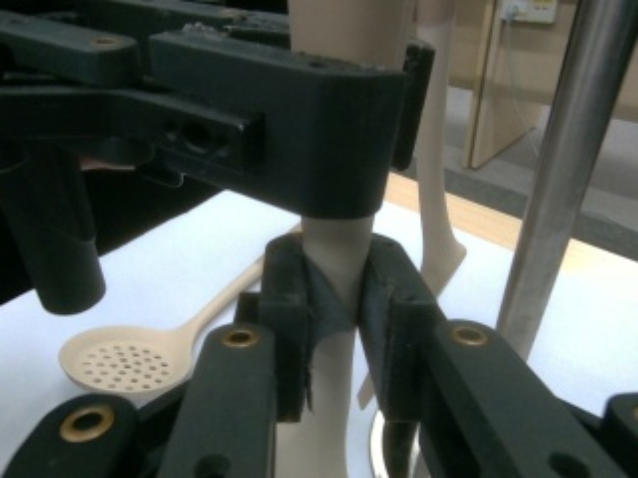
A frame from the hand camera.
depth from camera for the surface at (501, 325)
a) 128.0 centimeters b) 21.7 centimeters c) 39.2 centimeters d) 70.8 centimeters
b
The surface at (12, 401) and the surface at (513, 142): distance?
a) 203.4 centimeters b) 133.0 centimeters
a
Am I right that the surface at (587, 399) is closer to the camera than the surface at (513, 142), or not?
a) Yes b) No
a
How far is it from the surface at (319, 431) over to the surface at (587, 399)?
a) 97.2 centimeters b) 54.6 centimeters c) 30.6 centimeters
c
